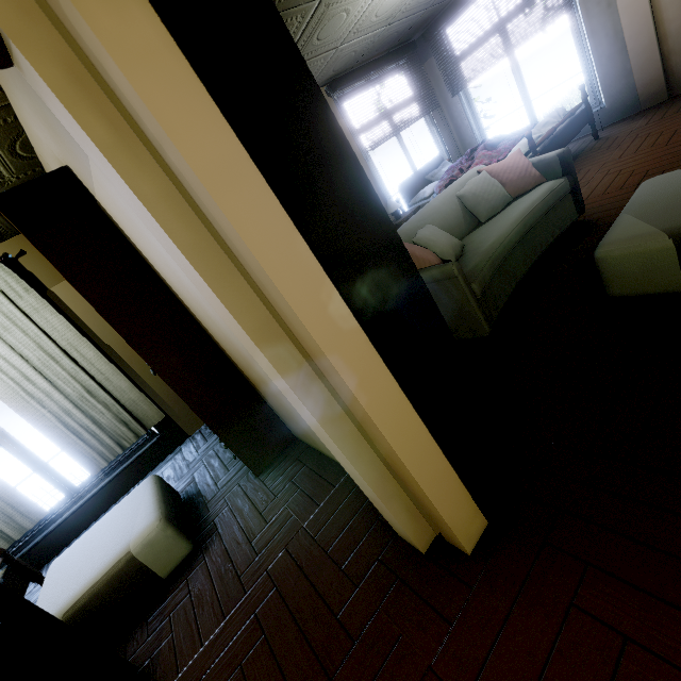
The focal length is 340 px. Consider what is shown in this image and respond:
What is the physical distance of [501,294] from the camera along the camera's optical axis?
259 cm

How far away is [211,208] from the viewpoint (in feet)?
2.87

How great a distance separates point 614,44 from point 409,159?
120 inches

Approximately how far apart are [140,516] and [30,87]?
8.21ft

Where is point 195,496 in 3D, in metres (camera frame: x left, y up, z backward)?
(1.29, -1.38, -3.02)

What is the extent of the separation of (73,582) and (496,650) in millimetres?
2506

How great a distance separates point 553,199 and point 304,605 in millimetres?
3393

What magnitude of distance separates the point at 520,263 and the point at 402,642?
8.61ft

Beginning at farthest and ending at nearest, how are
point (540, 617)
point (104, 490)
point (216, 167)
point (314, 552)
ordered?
point (104, 490), point (314, 552), point (540, 617), point (216, 167)

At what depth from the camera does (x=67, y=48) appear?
32.3 inches

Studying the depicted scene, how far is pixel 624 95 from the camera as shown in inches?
193

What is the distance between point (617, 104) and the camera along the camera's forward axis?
500 cm

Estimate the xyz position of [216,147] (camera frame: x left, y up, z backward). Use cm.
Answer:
(30, 47, -83)

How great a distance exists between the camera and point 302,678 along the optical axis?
4.41 feet

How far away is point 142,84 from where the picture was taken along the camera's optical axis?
0.75 metres

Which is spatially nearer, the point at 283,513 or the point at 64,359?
the point at 283,513

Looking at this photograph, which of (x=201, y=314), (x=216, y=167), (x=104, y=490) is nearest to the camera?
(x=216, y=167)

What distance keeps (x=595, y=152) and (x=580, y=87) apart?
39.7 inches

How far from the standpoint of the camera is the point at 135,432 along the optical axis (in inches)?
155

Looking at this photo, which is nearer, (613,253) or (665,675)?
(665,675)

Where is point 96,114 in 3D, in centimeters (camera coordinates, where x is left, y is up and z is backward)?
(61, 57, -85)

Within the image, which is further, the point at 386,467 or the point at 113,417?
the point at 113,417

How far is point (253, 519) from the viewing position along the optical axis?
2.30 metres
